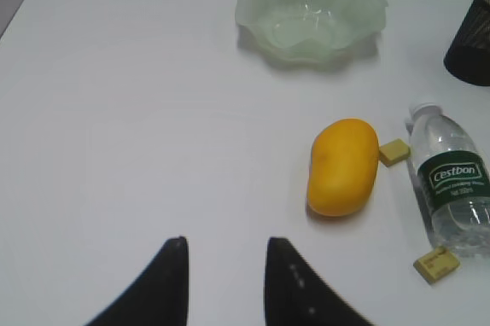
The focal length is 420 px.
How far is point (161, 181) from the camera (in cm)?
43.3
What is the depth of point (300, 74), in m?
0.55
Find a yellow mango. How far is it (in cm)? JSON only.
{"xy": [345, 149], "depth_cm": 39.9}
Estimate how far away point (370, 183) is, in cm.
39.1
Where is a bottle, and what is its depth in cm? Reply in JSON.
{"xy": [449, 165], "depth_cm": 38.5}
